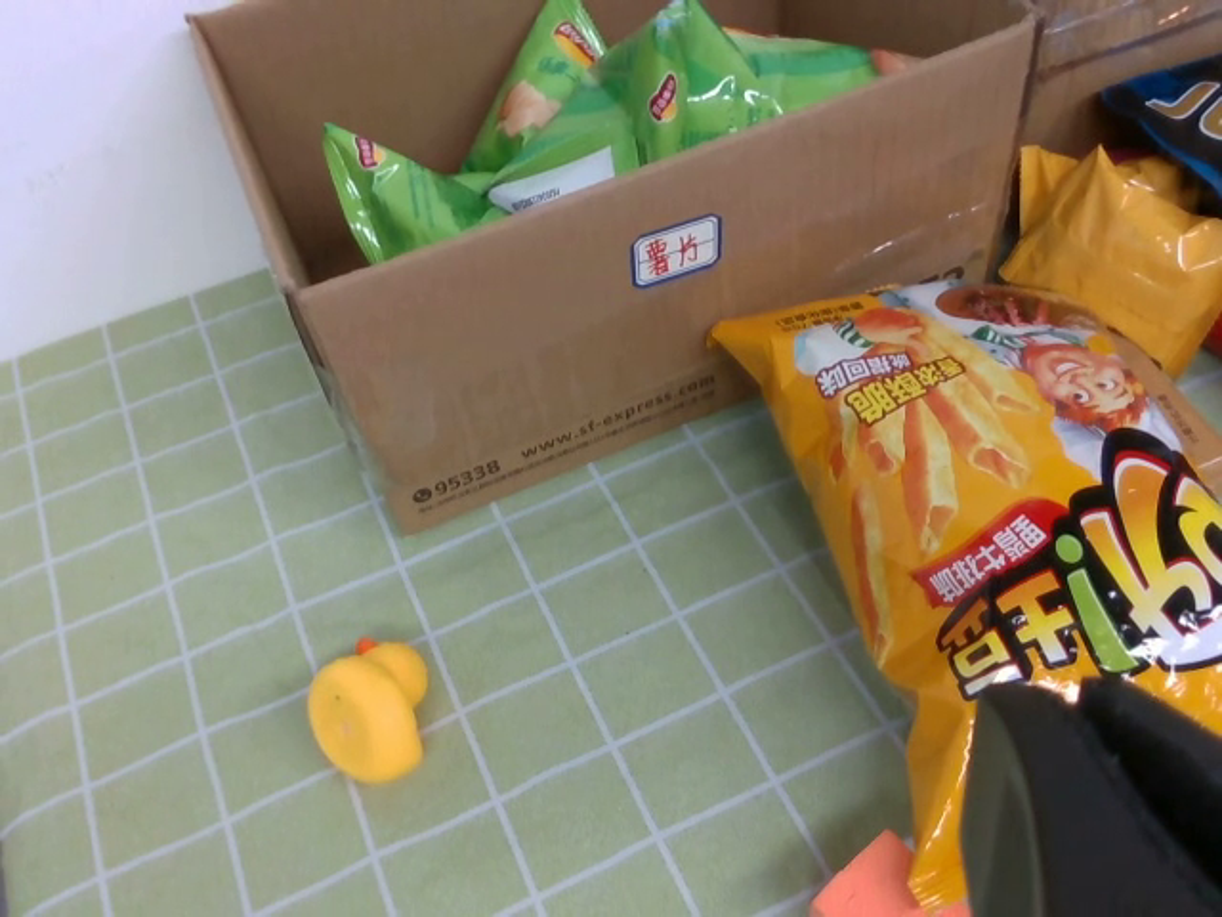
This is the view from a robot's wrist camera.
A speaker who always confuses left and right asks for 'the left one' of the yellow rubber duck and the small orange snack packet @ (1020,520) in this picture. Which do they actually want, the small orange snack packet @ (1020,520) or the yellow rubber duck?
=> the small orange snack packet
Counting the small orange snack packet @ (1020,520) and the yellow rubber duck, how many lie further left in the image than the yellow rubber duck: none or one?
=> none
